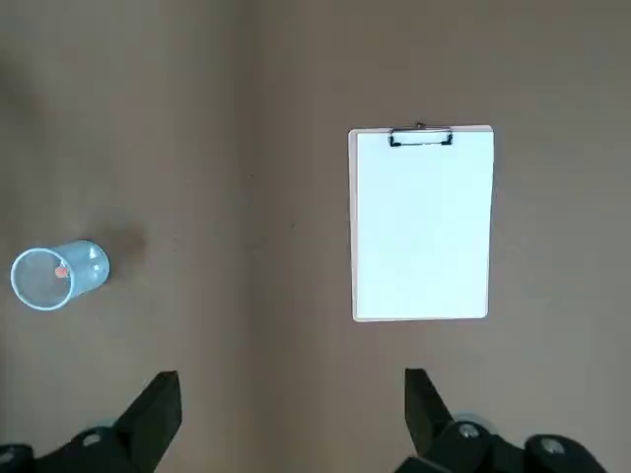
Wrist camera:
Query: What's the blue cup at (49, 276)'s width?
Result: 8.1 centimeters.
